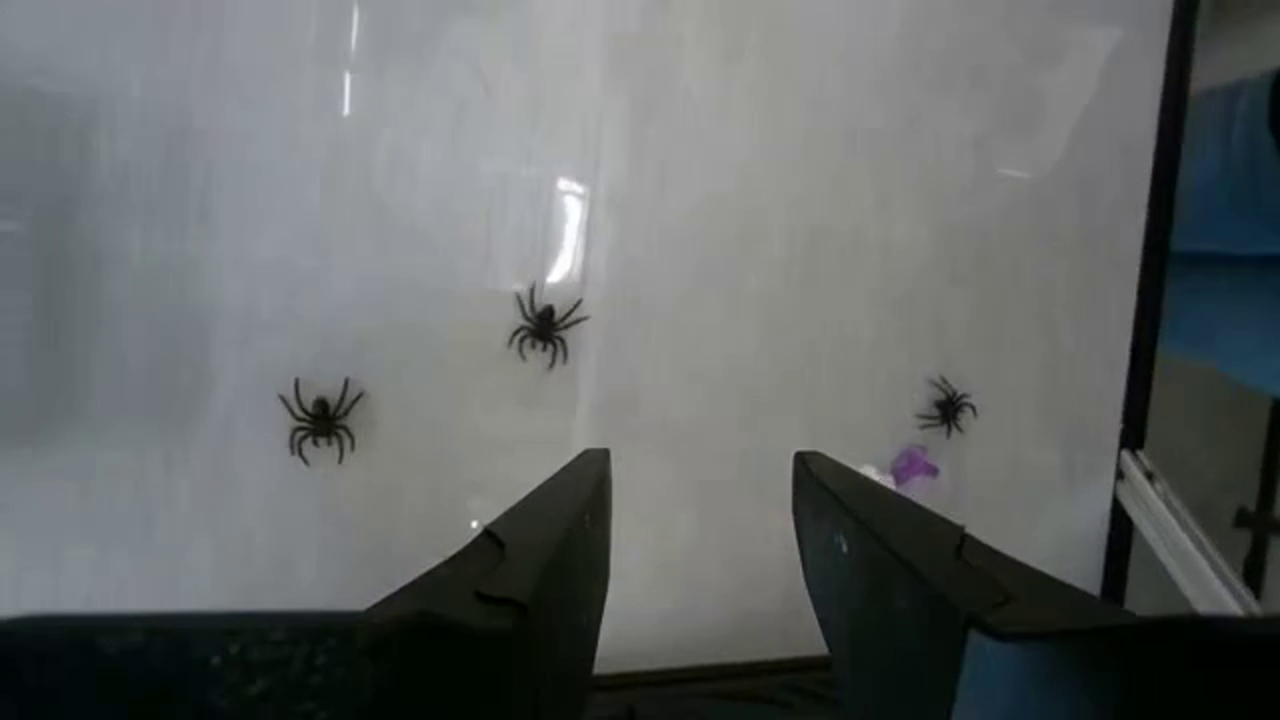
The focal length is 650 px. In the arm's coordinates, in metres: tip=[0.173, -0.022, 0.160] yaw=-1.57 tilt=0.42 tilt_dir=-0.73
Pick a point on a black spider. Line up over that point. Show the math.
Black spider: pixel (545, 327)
Going straight down, the gripper lands at: (557, 396)
Offset right in the picture ≈ -0.005 m
Offset up in the picture ≈ 0.029 m
Picture right, in the arm's axes = (cos(yaw), sin(yaw)) = (cos(-1.57), sin(-1.57)) = (0.001, -1.000)
Picture up, in the arm's axes = (-sin(yaw), cos(yaw)) = (1.000, 0.001)
Move = offset right × picture right + offset up × picture up = -0.005 × (0.001, -1.000) + 0.029 × (1.000, 0.001) = (0.029, 0.005) m
Goal = tip + move = (0.173, -0.022) + (0.029, 0.005) = (0.202, -0.017) m
Distance to move = √(0.029² + 0.005²) = 0.029 m
Lined up to begin with (within 0.02 m)? 0.029 ≥ 0.02, so no
